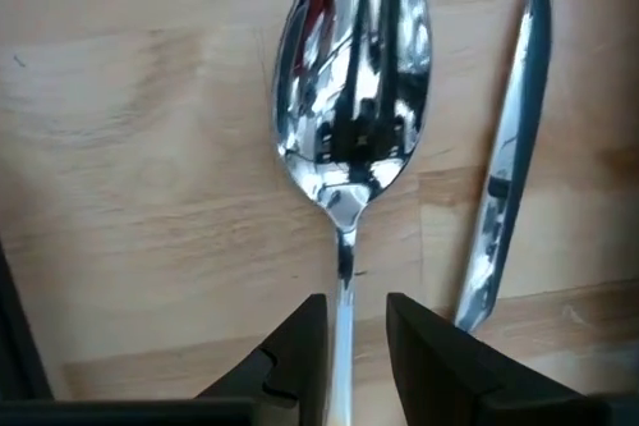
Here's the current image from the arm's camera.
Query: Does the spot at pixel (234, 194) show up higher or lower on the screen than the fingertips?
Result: higher
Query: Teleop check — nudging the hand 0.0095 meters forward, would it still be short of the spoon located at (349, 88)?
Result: yes
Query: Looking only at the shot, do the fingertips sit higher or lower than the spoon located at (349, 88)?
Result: lower
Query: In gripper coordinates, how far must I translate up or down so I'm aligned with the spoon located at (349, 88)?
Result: 0.054 meters up
